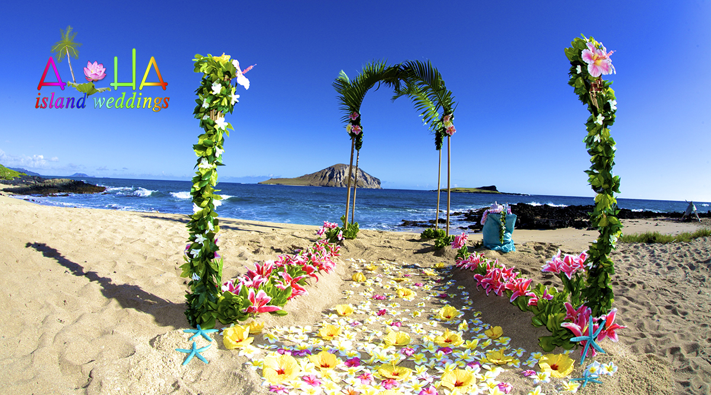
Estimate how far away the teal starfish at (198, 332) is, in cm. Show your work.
Edge pixels: (185, 329), (217, 331)
True span ≈ 27.2 cm
Span in the image = √((217 − 185)² + (331 − 329)²) = 32 px
Focal length ≈ 310 px
Depth = focal length × true span / span in the image = 310 × 27.2 / 32 = 263.5 cm
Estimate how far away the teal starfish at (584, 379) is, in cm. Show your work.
Edge pixels: (569, 380), (598, 374)
True span ≈ 22.1 cm
Span in the image = √((598 − 569)² + (380 − 374)²) = 30 px
Depth = focal length × true span / span in the image = 310 × 22.1 / 30 = 228.4 cm
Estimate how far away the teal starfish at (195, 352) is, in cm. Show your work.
Edge pixels: (175, 349), (210, 347)
True span ≈ 26.8 cm
Span in the image = √((210 − 175)² + (349 − 347)²) = 35 px
Depth = focal length × true span / span in the image = 310 × 26.8 / 35 = 237.4 cm
